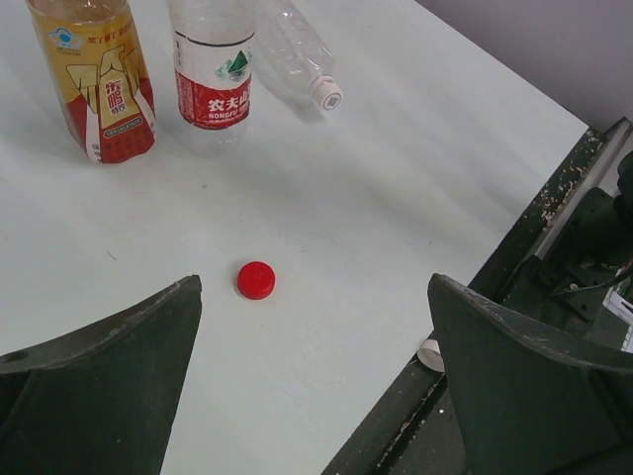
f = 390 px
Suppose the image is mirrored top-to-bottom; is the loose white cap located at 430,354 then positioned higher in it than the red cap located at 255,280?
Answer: yes
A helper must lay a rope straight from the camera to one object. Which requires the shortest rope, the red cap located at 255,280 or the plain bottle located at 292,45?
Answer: the red cap
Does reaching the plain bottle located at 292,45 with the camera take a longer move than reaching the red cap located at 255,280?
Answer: yes
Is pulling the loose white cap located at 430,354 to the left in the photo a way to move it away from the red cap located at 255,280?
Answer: no
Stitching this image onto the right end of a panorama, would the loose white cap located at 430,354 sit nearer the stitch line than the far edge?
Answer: no
